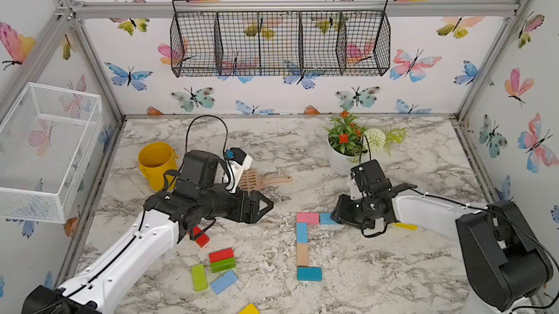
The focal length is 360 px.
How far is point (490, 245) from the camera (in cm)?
49.5
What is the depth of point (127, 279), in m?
0.482
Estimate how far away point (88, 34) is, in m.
1.028
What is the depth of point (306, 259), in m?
0.916
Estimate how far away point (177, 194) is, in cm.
64.9
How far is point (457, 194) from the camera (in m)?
1.043
